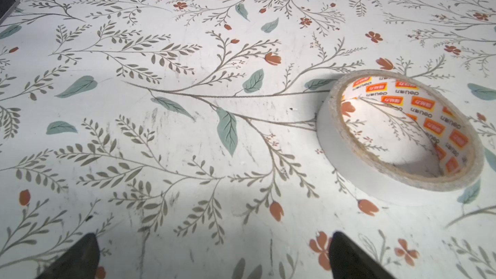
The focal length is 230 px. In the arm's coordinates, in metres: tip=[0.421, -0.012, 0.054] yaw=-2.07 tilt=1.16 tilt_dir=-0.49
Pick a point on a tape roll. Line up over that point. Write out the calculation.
Tape roll: at (343, 157)
Where the gripper would land: (212, 265)
Offset right in the image ≈ 0.084 m
Offset up in the image ≈ 0.053 m
Image right, in the arm's axes = (cos(yaw), sin(yaw)) = (cos(-2.07), sin(-2.07)) = (-0.479, -0.878)
Image up, in the arm's axes = (-sin(yaw), cos(yaw)) = (0.878, -0.479)
Move = offset right * image right + offset up * image up = 0.084 * (-0.479, -0.878) + 0.053 * (0.878, -0.479) = (0.006, -0.099) m
Target = tip + move = (0.421, -0.012) + (0.006, -0.099) = (0.427, -0.111) m
Length of the move = sqrt(0.006^2 + (-0.099)^2) = 0.099 m
Lined up already (within 0.02 m)? 0.099 >= 0.02, so no
